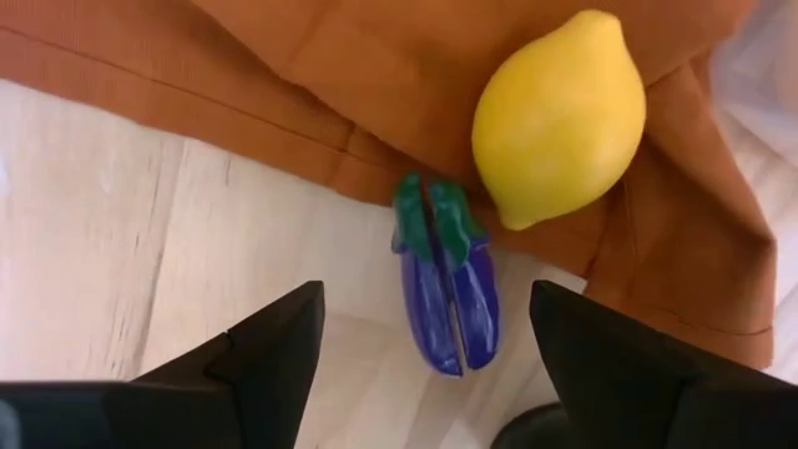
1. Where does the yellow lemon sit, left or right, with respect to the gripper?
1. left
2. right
2
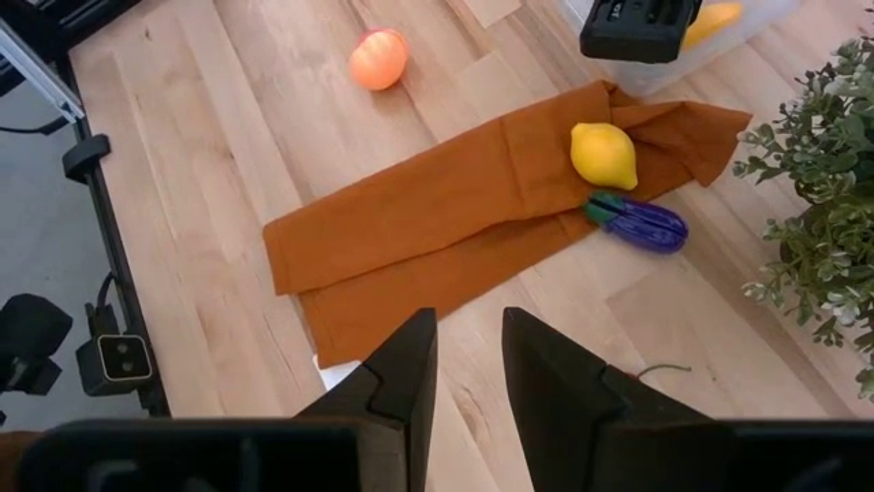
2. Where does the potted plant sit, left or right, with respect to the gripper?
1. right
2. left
1
